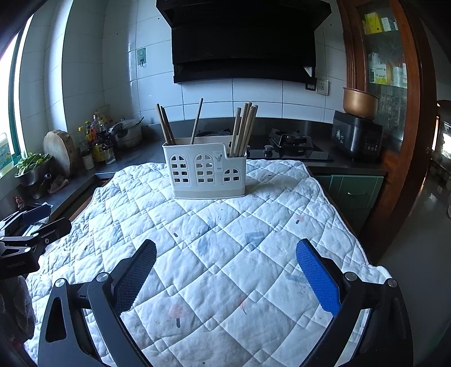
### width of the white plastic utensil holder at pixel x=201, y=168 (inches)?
around 7.2 in

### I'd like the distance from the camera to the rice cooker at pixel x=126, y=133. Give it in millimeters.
around 891 mm

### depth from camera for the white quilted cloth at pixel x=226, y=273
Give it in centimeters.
around 25.5 cm

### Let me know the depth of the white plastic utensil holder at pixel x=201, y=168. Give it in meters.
around 0.395 m

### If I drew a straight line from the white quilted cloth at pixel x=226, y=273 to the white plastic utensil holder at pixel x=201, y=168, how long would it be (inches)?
around 9.3 in

